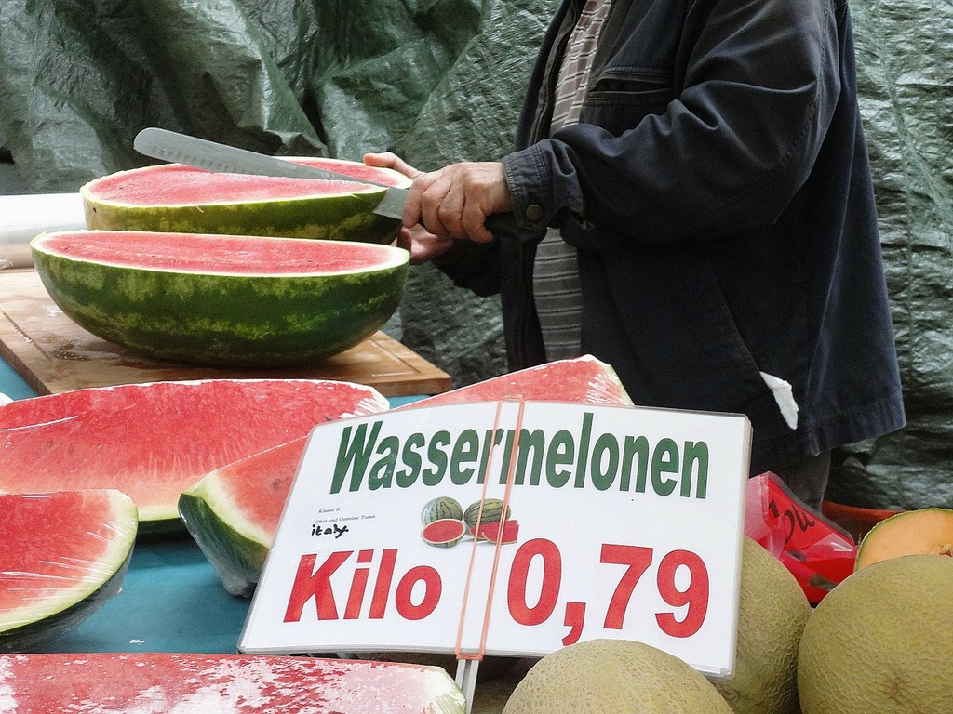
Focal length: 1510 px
Input: Next: the rubber band on sign near (498, 540) or the red plastic bag, which is closer to the camera?
(A) the rubber band on sign (B) the red plastic bag
Output: A
Input: Sanity check: how long is the large knife really?
(A) 17.3 inches (B) 8.1 inches
Output: A
Input: Need the price sign near (510, 535)'s length.
(A) 23.0 inches (B) 11.5 inches
Output: B
Input: would the rubber band on sign near (498, 540) be more than 1.4 inches across
(A) Yes (B) No
Output: B
Input: If you measured from the camera, would the price sign near (510, 535) or the large knife be closer?
(A) the price sign (B) the large knife
Output: A
